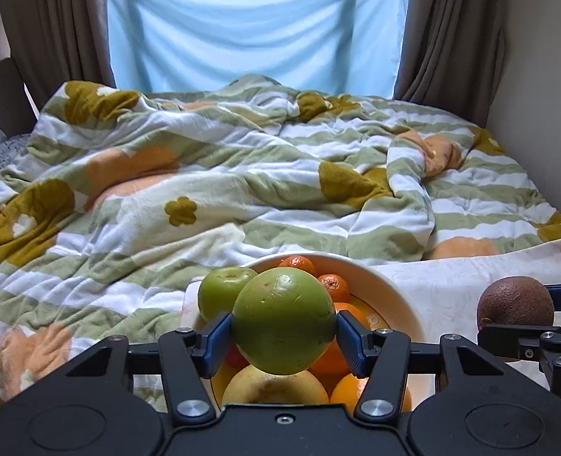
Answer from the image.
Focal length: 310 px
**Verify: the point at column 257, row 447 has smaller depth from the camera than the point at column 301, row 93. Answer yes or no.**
Yes

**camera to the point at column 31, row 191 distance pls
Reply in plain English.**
The point at column 31, row 191 has a depth from the camera of 573 mm.

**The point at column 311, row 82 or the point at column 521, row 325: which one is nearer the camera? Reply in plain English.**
Looking at the point at column 311, row 82 and the point at column 521, row 325, the camera sits closer to the point at column 521, row 325.

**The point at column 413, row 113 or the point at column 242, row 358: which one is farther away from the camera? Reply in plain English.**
Checking the point at column 413, row 113 against the point at column 242, row 358, the farther from the camera turns out to be the point at column 413, row 113.

